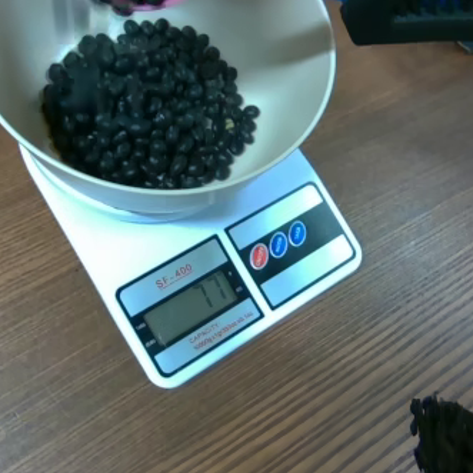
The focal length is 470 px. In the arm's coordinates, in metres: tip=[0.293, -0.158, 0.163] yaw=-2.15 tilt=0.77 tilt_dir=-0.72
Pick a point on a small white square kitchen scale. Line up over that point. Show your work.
Small white square kitchen scale: pixel (185, 362)
Where the gripper would land: (169, 408)
Gap right in the picture ≈ 0.007 m
Gap up in the picture ≈ 0.025 m
Picture right, in the arm's axes = (cos(yaw), sin(yaw)) = (cos(-2.15), sin(-2.15)) = (-0.547, -0.837)
Picture up, in the arm's axes = (-sin(yaw), cos(yaw)) = (0.837, -0.547)
Move = gap right × picture right + gap up × picture up = 0.007 × (-0.547, -0.837) + 0.025 × (0.837, -0.547) = (0.017, -0.020) m
Target = tip + move = (0.293, -0.158) + (0.017, -0.020) = (0.310, -0.178) m
Length of the move = √(0.017² + (-0.020)²) = 0.026 m
Already lined up (within 0.02 m)? 0.026 ≥ 0.02, so no
